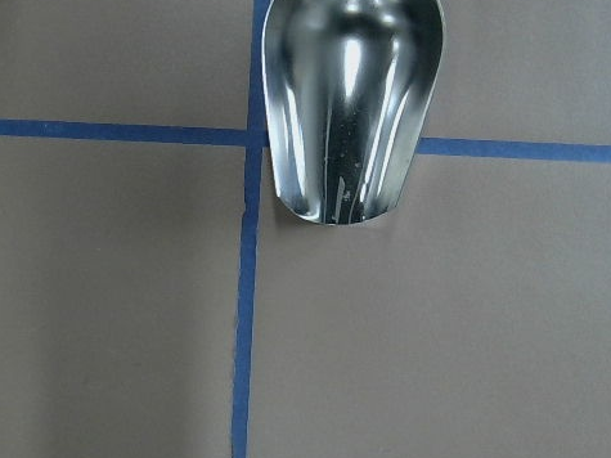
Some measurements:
How far does the camera sit from the surface at (71, 115)? Reply in plain English.
Answer:
Its depth is about 13.8 inches.
Give the 3D distance separating the surface at (84, 73) and the surface at (71, 115). Reply in plain English.
Answer:
Around 1.0 inches, point to point.
How far from the camera would you say the surface at (302, 405) is? Reply in plain English.
Answer:
Roughly 13.9 inches from the viewpoint.
